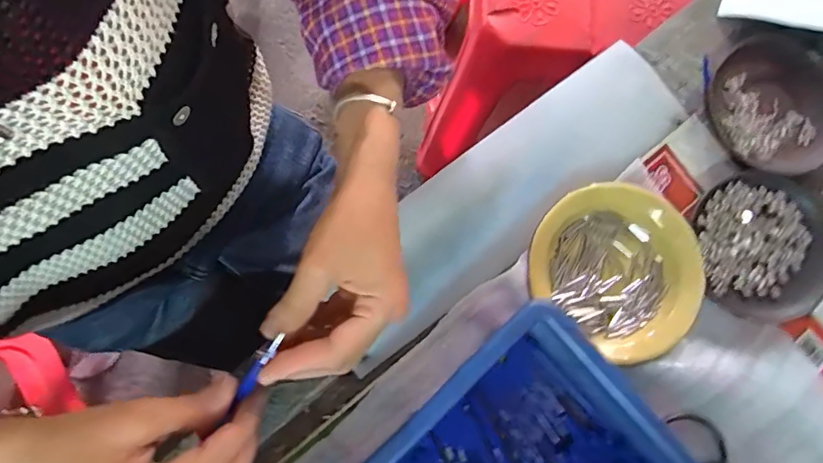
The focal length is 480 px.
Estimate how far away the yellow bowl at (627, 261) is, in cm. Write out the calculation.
Edge pixels: (615, 180), (615, 364)
Actual size ~ 14.4 cm
Size in pixels = 364 - 180 = 184 px
Distance from the camera = focal length * actual size / size in pixels = 480 * 14.4 / 184 = 37.6 cm
